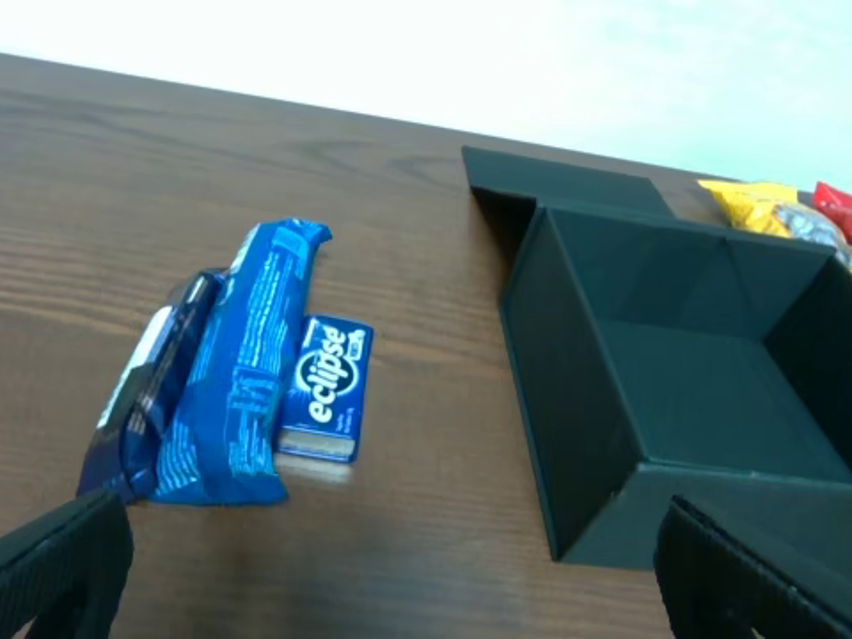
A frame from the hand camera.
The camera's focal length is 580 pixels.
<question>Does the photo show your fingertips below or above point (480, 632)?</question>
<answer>The fingertips appear above point (480, 632) in the photo.</answer>
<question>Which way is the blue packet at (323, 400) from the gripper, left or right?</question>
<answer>From the hand's current position, the blue packet at (323, 400) is to the left.</answer>
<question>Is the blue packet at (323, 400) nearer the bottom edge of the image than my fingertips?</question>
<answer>No.</answer>
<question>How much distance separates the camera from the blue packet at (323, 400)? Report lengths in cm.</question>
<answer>The camera's distance to the blue packet at (323, 400) comes out to 27.6cm.</answer>
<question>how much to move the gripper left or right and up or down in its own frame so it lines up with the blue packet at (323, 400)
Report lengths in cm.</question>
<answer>The alignment correction needed for the blue packet at (323, 400) in the gripper frame is 3.1cm to the left and 8.4cm down.</answer>
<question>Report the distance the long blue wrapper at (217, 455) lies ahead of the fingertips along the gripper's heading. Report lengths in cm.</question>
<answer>The approach-axis offset between the TCP and the long blue wrapper at (217, 455) is 11.5cm.</answer>
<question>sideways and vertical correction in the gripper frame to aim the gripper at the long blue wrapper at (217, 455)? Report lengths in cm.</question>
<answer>The alignment correction needed for the long blue wrapper at (217, 455) in the gripper's frame is 6.9cm to the left and 8.0cm down.</answer>
